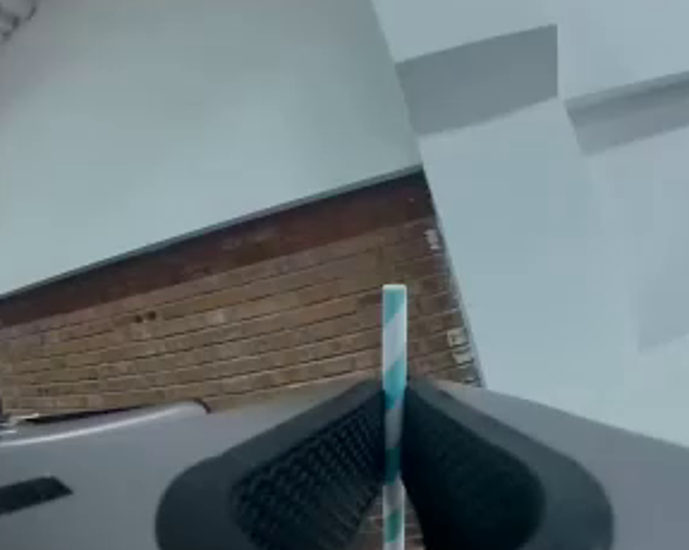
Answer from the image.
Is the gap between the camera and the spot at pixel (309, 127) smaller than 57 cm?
no
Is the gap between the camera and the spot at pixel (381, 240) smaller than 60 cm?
no
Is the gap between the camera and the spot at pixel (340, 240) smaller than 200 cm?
yes
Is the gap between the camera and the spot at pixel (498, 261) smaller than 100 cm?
yes
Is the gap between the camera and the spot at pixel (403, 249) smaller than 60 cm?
no
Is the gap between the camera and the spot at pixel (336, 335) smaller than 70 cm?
no
